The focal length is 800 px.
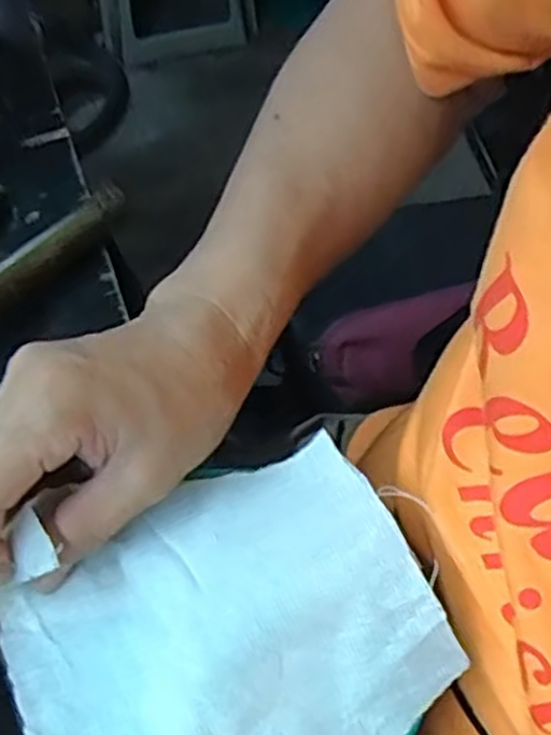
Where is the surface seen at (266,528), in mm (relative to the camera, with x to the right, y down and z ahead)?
(-4, 58, 279)

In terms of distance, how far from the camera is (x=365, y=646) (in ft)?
0.809

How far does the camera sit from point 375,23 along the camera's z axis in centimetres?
35.3

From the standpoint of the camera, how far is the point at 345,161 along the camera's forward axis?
345 millimetres

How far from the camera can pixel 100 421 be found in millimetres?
262

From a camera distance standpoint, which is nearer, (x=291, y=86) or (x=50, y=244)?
(x=291, y=86)

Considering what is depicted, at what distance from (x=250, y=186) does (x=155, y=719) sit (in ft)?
0.700

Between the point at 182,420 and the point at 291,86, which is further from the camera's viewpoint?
the point at 291,86

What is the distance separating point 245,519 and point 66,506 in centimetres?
6.6

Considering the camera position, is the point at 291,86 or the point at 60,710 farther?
the point at 291,86

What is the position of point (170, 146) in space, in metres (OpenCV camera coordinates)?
(-0.228, -0.457, 1.708)

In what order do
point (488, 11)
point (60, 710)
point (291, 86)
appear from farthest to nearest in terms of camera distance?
point (291, 86) > point (488, 11) > point (60, 710)

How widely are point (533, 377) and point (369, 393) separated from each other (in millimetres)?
397

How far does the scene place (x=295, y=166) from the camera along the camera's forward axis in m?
0.335

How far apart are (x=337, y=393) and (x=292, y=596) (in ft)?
1.260

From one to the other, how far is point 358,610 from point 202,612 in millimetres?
52

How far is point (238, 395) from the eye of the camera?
0.982 feet

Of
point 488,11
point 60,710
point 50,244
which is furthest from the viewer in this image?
point 50,244

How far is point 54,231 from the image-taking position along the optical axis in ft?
1.346

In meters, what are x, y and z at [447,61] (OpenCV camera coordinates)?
(0.067, -0.121, 0.340)

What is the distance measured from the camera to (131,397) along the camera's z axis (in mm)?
268

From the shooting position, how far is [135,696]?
267 mm

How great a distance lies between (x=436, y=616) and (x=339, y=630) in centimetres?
3.0
